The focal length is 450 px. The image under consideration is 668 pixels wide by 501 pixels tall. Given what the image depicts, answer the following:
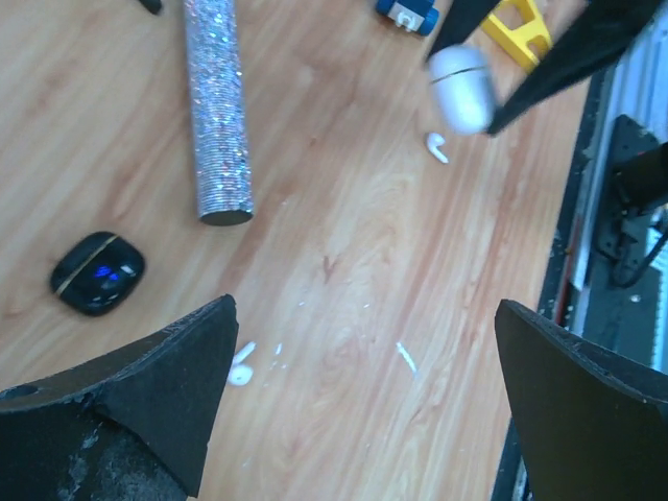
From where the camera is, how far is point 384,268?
38.3 centimetres

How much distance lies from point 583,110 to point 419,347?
0.383 meters

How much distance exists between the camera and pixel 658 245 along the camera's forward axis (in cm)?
46.9

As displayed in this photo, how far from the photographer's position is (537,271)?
43.4 centimetres

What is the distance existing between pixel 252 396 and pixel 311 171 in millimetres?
185

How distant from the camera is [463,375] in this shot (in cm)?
38.0

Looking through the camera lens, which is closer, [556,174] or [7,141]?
[7,141]

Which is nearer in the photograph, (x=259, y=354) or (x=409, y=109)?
(x=259, y=354)

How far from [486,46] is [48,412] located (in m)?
0.541

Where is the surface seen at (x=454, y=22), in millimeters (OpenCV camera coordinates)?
(60, -113, 219)

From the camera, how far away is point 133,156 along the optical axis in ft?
1.132

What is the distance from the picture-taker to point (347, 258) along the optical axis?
0.375 meters

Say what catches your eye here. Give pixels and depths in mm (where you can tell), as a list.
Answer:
- black case (97, 272): 295 mm
- earbud (241, 367)

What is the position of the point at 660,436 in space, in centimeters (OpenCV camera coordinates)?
(4.9, 2.8, 6.3)

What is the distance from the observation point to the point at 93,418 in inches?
2.94

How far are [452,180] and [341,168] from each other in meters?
0.113

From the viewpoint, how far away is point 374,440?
0.343 m

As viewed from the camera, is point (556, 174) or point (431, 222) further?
point (556, 174)
